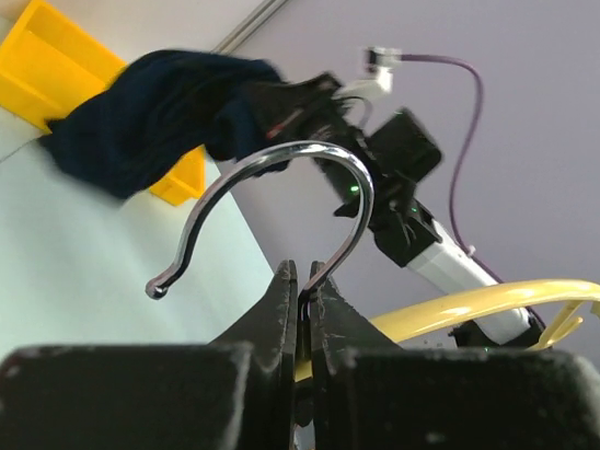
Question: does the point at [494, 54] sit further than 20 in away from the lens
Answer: yes

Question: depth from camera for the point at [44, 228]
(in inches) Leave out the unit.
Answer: 23

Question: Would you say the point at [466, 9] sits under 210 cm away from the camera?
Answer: yes

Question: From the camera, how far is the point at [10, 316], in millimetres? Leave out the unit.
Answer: 482

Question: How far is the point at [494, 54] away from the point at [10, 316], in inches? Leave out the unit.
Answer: 35

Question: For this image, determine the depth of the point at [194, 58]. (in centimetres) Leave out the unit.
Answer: 55

